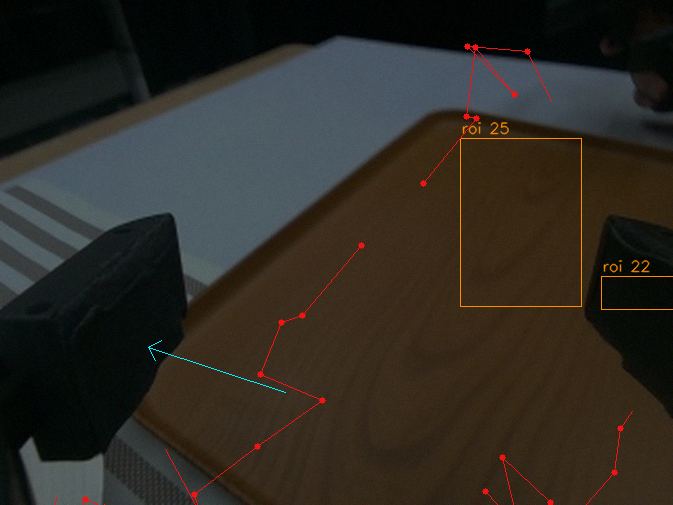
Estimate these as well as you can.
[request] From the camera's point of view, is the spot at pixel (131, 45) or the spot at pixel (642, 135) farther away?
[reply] The spot at pixel (131, 45)
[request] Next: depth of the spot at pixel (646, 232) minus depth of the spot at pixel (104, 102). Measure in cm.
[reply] -161.7 cm
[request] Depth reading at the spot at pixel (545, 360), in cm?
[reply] 22.0 cm
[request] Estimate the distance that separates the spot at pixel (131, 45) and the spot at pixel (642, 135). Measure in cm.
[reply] 174.4 cm
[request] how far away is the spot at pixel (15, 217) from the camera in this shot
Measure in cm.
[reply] 35.2 cm
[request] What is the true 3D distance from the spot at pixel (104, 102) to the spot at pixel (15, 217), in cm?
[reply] 156.5 cm
